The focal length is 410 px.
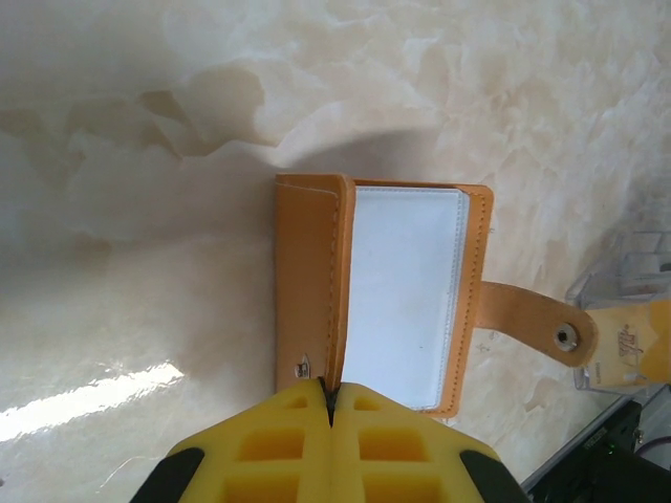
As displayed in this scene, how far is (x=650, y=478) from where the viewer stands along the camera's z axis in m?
0.349

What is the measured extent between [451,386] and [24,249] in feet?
0.497

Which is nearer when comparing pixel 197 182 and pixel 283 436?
pixel 283 436

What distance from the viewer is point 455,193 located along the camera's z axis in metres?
0.143

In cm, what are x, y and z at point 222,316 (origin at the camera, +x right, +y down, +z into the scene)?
(-3.8, 2.2, 14.9)

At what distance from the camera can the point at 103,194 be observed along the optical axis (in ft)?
0.391

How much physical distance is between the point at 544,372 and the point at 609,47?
233 mm

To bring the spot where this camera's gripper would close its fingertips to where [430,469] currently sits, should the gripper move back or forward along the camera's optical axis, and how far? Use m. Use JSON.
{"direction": "back", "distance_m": 0.035}

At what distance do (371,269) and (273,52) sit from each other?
81 mm

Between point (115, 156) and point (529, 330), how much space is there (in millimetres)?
164

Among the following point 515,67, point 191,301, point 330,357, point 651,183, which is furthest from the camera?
point 651,183

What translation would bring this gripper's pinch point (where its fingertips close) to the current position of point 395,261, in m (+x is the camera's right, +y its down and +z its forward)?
(0.022, -0.032, 0.047)

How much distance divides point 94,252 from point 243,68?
7.5 centimetres

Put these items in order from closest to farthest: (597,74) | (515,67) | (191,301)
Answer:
(191,301) < (515,67) < (597,74)

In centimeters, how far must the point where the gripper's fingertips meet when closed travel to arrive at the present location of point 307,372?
2.4

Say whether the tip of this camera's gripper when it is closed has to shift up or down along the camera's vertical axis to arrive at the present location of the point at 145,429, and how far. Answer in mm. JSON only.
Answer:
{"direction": "down", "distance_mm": 25}

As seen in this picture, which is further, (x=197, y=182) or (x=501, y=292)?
(x=501, y=292)

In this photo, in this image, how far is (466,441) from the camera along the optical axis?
0.066m

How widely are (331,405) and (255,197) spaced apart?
8.8cm

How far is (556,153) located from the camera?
10.23 inches

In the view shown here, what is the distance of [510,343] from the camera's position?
0.888 ft

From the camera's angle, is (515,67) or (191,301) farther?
(515,67)

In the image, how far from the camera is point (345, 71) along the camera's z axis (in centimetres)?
15.9

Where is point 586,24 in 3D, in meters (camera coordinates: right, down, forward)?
(0.160, -0.143, 0.252)

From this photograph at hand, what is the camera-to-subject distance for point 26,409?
0.387 ft

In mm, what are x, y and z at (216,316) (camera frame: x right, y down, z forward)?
(-40, 22, 147)

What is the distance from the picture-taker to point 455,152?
0.204 metres
